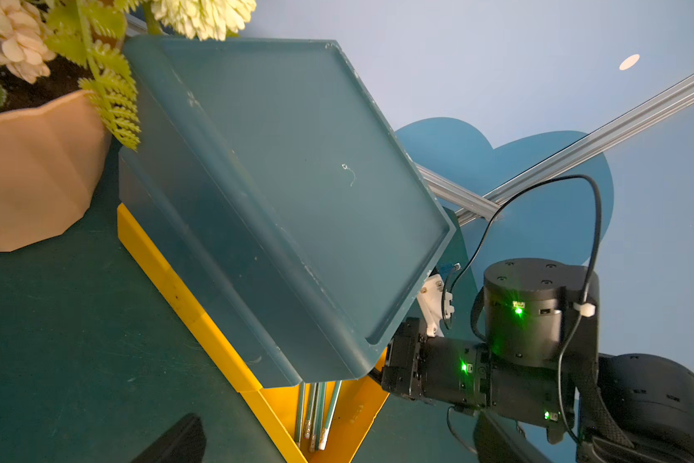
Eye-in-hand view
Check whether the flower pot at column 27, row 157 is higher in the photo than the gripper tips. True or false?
true

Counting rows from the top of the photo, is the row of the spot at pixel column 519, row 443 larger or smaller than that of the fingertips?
larger

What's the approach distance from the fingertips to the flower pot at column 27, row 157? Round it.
~10cm

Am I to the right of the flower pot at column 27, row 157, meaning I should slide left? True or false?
true

